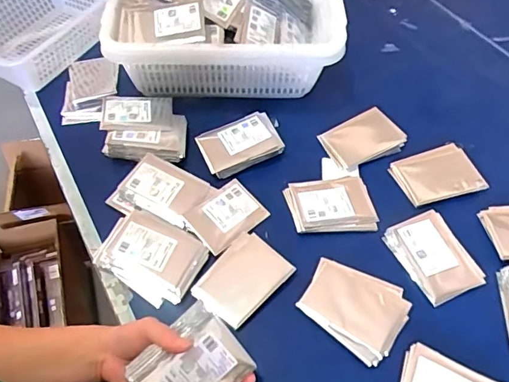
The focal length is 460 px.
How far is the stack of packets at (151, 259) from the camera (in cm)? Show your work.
Opposite edges: (113, 228), (192, 283)
Real size ≈ 11.8 cm
Size in pixels = √((192 − 113)² + (283 − 228)²) = 96 px
Depth = focal length × real size ÷ size in pixels = 460 × 11.8 ÷ 96 = 56.5 cm
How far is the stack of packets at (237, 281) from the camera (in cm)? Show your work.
Opposite edges: (272, 248), (210, 311)
Real size ≈ 10.6 cm
Size in pixels = √((272 − 210)² + (311 − 248)²) = 88 px
Depth = focal length × real size ÷ size in pixels = 460 × 10.6 ÷ 88 = 55.4 cm
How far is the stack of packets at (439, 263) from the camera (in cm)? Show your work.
Opposite edges: (405, 220), (461, 294)
Real size ≈ 11.2 cm
Size in pixels = √((461 − 405)² + (294 − 220)²) = 93 px
Depth = focal length × real size ÷ size in pixels = 460 × 11.2 ÷ 93 = 55.4 cm
